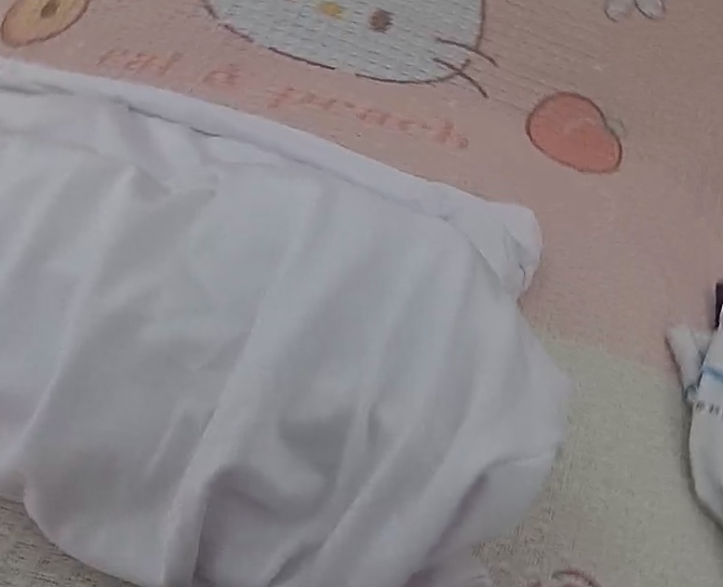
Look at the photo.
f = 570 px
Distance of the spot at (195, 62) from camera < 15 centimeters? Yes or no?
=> No.
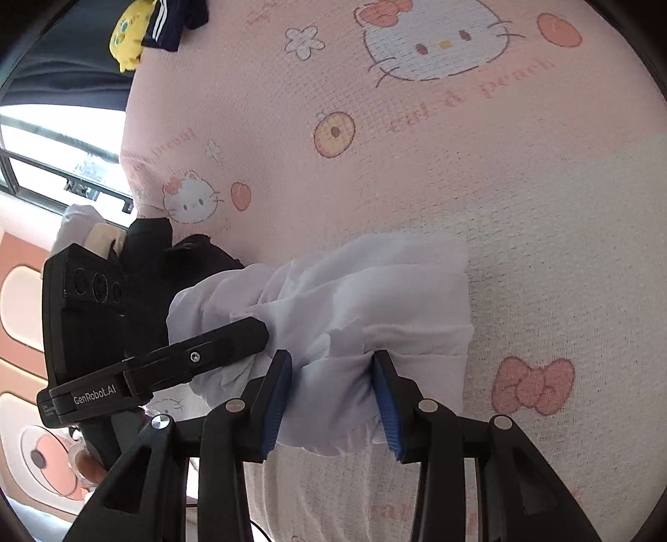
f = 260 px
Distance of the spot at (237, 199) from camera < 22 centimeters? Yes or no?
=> No.
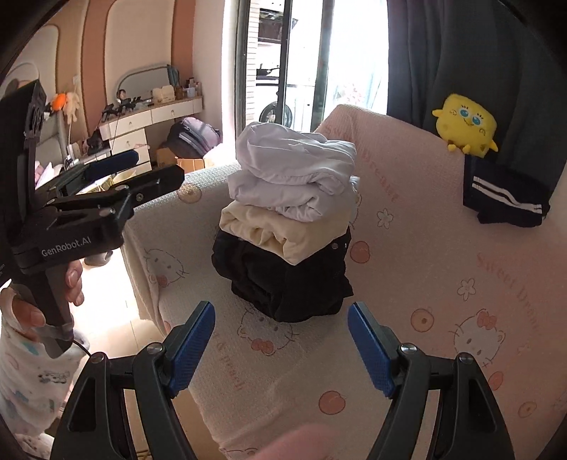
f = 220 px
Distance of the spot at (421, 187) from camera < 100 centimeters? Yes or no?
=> Yes.
